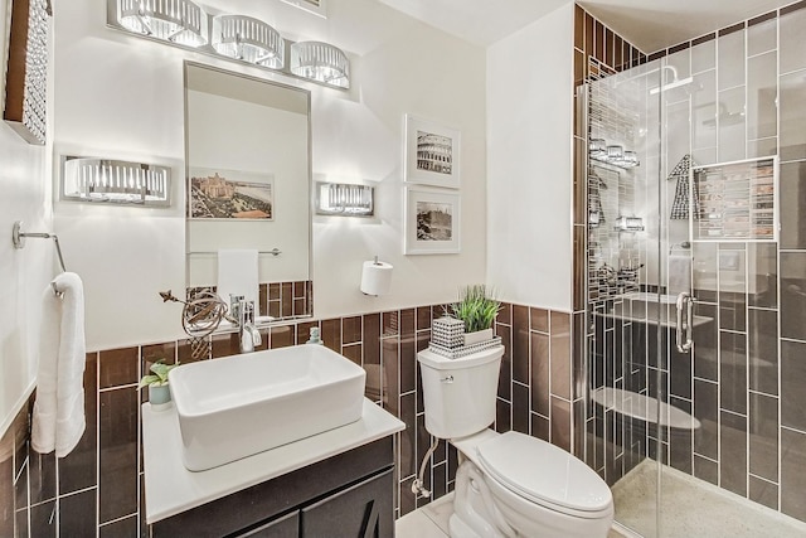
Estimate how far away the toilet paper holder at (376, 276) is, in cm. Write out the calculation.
Endpoints: (372, 261), (372, 296)
Physical span ≈ 15.7 cm
Apparent span = 296 - 261 = 35 px
Focal length ≈ 390 px
Depth = focal length · physical span / apparent span = 390 · 15.7 / 35 = 174.9 cm
